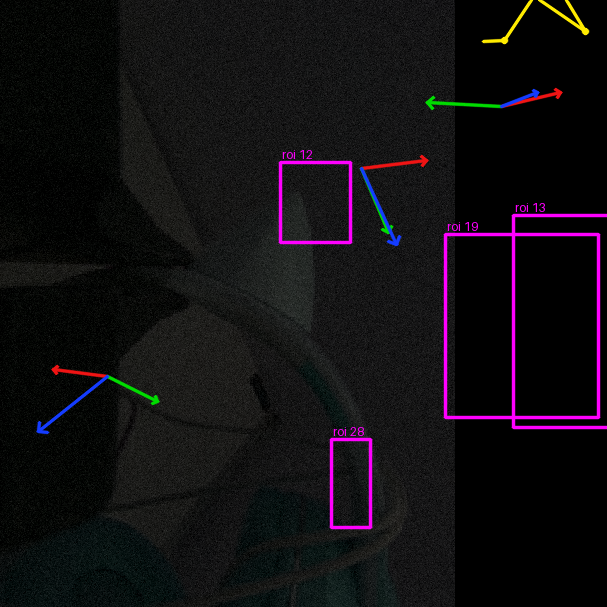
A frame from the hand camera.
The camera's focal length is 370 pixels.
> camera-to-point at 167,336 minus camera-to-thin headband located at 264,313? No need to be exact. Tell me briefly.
Estimated 0.64 metres.
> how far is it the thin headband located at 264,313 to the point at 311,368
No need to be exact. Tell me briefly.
I get 0.02 metres.
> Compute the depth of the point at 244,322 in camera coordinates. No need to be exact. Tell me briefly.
Roughly 0.12 metres from the viewpoint.
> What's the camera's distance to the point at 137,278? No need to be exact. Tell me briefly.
About 0.12 metres from the camera.
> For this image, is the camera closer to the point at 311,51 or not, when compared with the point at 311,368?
nope
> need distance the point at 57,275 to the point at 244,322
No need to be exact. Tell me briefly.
Looks like 0.57 metres.
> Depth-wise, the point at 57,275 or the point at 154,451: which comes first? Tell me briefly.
That would be the point at 57,275.
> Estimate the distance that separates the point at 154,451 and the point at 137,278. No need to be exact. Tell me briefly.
I get 0.69 metres.
